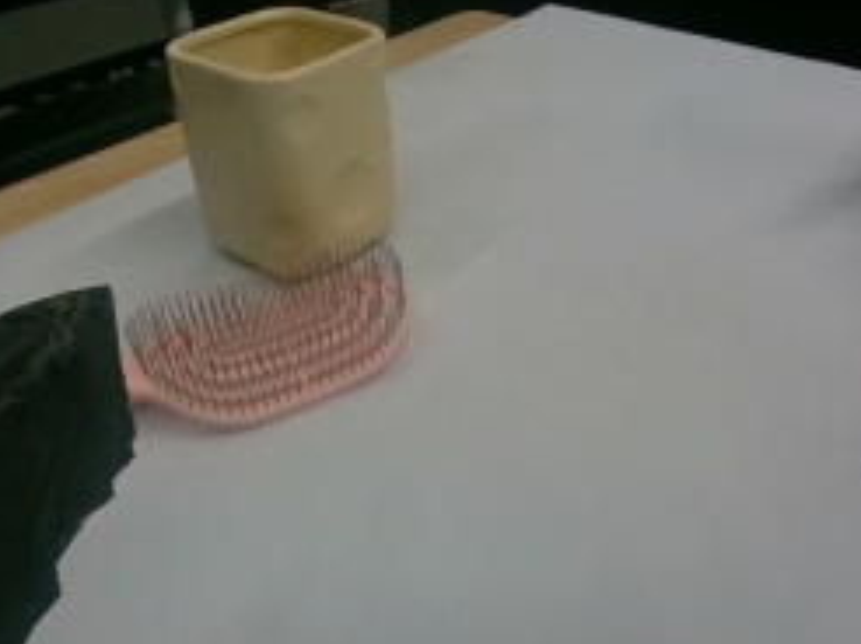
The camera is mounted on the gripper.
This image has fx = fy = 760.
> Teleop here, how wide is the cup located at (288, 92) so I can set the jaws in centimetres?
9.7 cm
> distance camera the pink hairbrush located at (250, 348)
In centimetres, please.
32.7 cm
